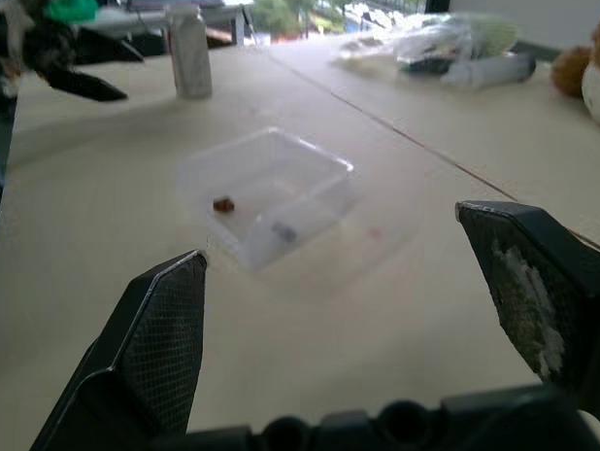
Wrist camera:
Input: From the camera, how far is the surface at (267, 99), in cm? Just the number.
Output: 53.3
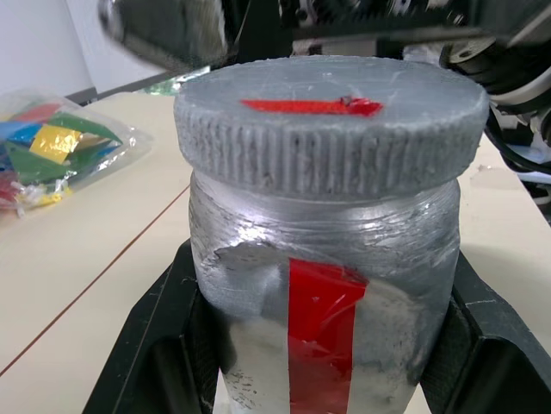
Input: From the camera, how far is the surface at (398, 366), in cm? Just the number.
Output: 6.2
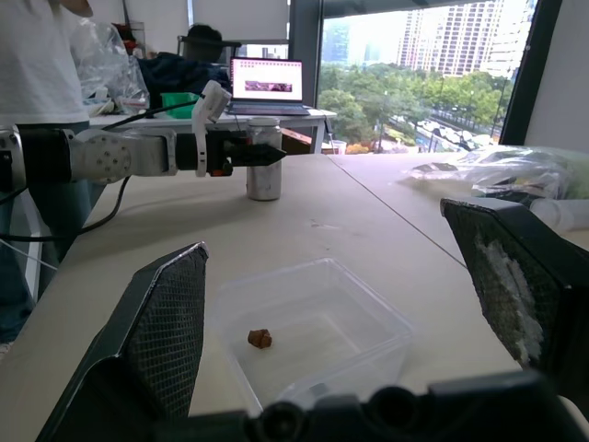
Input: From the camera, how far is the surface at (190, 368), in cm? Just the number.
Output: 7.9
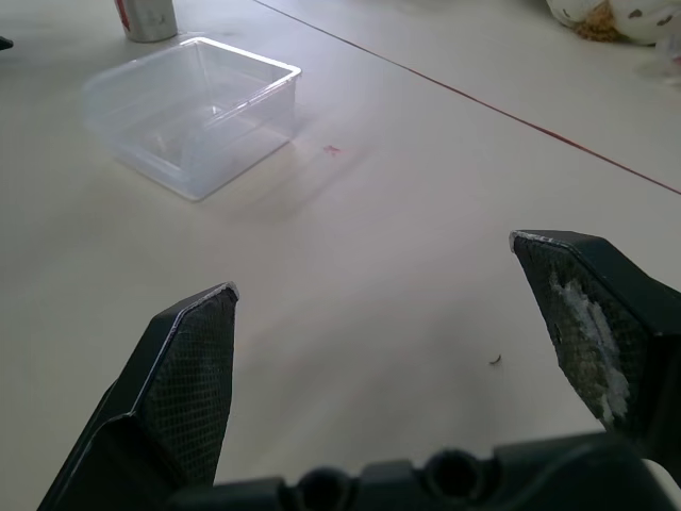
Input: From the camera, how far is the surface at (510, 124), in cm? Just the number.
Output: 28.2
